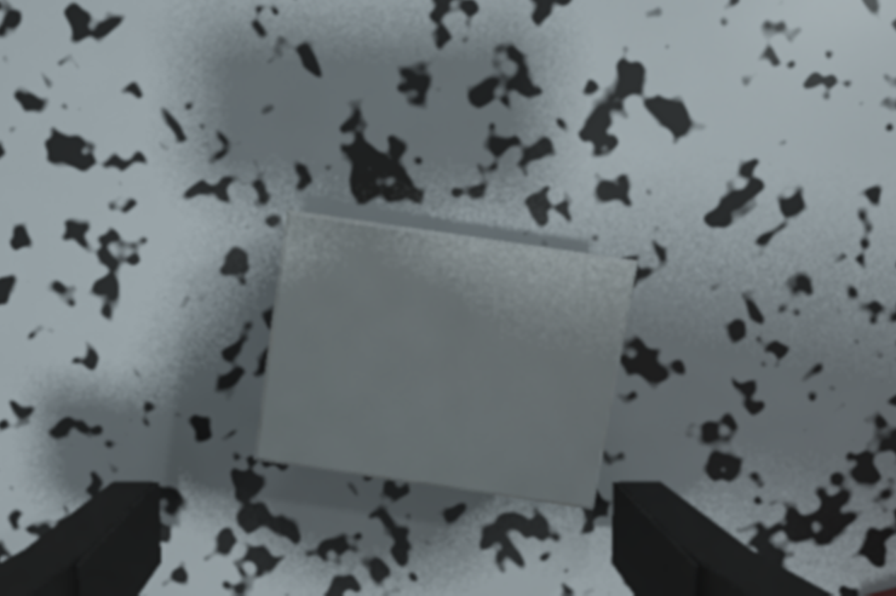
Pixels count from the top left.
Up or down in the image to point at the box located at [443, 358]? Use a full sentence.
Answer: In the wrist camera image, pointing straight at the box located at [443, 358] requires the gripper to move up.
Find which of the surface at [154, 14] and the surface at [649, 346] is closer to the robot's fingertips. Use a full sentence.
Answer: Comparing the surface at [154, 14] with the surface at [649, 346], the fingertips are nearer to the surface at [649, 346].
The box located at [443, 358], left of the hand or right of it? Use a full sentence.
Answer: To line up with the box located at [443, 358], the gripper must shift right.
